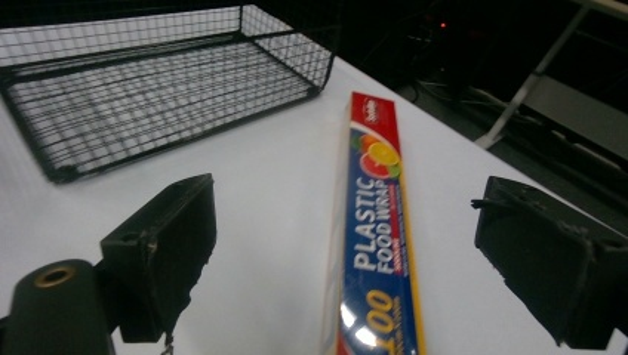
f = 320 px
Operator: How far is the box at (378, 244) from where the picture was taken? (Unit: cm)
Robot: Estimated at 22.6 centimeters.
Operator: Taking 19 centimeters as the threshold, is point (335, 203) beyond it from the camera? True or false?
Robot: true
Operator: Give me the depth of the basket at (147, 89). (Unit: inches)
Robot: The basket at (147, 89) sits about 15.0 inches away.
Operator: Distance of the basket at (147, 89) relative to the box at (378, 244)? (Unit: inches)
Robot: That's roughly 12.8 inches.
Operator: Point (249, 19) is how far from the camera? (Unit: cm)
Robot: Close to 56.4 centimeters.
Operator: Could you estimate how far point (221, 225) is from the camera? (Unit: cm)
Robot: Roughly 27.4 centimeters.
